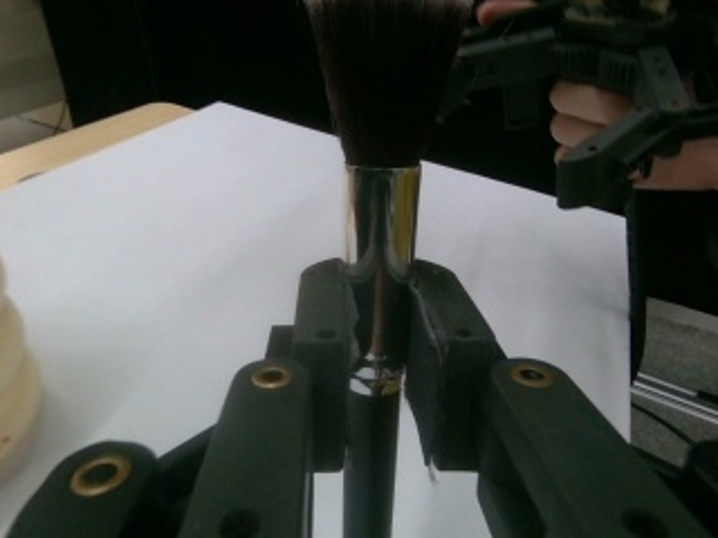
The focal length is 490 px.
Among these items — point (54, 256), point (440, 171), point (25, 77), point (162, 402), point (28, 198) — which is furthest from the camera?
point (25, 77)

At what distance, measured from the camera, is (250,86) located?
4.056 ft

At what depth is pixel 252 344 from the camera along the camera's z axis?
0.296m

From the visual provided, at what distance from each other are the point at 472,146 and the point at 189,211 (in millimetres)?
764

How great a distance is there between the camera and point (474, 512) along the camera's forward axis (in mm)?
232

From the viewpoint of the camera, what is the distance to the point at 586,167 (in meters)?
0.170

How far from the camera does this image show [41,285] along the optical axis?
0.307m

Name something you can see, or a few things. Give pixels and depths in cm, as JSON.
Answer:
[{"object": "brush", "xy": [382, 220], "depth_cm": 8.0}]

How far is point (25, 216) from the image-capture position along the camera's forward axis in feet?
1.199

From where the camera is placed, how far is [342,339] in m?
0.075

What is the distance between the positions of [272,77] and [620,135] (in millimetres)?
1148

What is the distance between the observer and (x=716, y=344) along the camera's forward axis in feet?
4.798

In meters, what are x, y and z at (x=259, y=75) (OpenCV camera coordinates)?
(-0.252, -0.487, 1.206)

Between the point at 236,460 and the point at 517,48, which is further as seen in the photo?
the point at 517,48

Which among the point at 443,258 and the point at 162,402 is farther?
the point at 443,258

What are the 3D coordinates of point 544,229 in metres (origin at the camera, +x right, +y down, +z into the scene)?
(0.171, -0.036, 0.462)

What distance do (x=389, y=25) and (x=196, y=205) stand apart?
1.221 feet

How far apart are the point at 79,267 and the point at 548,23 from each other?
32.2 cm
